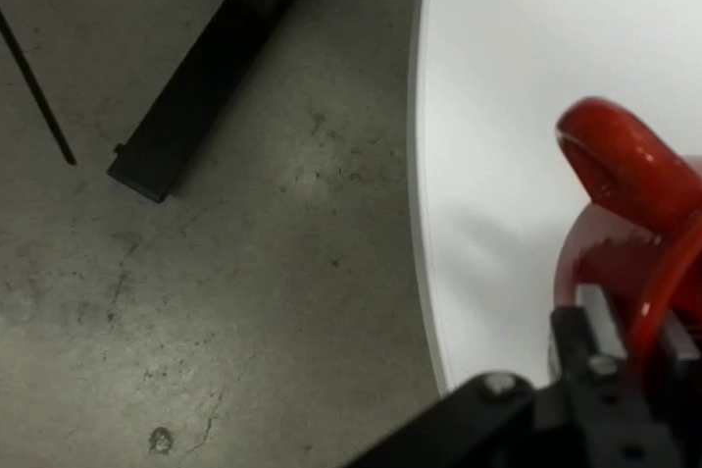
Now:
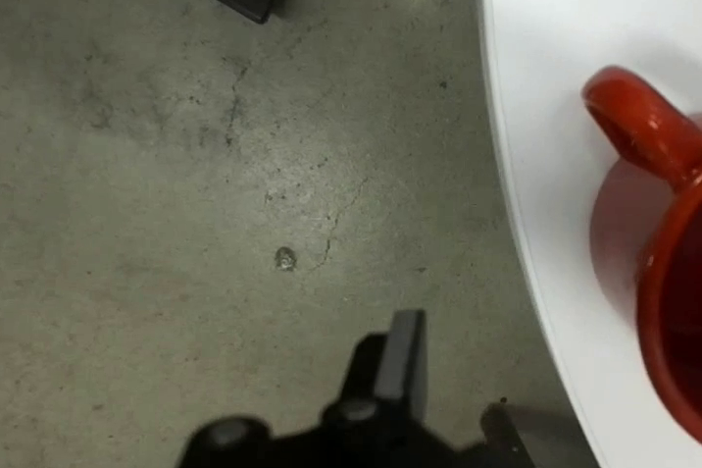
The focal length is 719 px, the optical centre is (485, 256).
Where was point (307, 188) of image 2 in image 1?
[191, 365]
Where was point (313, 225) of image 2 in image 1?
[194, 403]
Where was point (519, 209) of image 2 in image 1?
[445, 359]
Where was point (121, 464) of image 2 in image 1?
out of view
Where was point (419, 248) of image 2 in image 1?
[306, 425]
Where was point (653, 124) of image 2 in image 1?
moved
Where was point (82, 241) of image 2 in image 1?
out of view
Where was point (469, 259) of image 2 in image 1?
[357, 435]
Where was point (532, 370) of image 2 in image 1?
out of view
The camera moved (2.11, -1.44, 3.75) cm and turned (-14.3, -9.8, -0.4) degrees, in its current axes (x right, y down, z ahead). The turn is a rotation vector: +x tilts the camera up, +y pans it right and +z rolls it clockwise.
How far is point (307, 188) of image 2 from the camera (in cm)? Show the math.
Same point in image 1: (191, 365)
Lens distortion: small
With the camera's turn undone = (191, 365) rotated by (14.3, 9.8, 0.4) degrees = (328, 182)
Disparity in x = 328 - 307 = 21 px
Pixels from centre = 328 - 485 = -157 px
Depth = (focal length · move right - pixels from centre · move ahead) / disparity = (719 · 2.11 - (-157) · 3.75) / 21 = (1517.09 - (-588.75)) / 21 = 2105.84 / 21 = 100.3 cm
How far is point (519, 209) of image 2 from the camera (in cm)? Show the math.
Same point in image 1: (445, 359)
Lens distortion: small
With the camera's turn undone = (445, 359) rotated by (14.3, 9.8, 0.4) degrees = (569, 178)
Disparity in x = 569 - 519 = 50 px
Pixels from centre = 569 - 485 = 84 px
Depth = (focal length · move right - pixels from centre · move ahead) / disparity = (719 · 2.11 - 84 · 3.75) / 50 = (1517.09 - 315) / 50 = 1202.09 / 50 = 24.0 cm
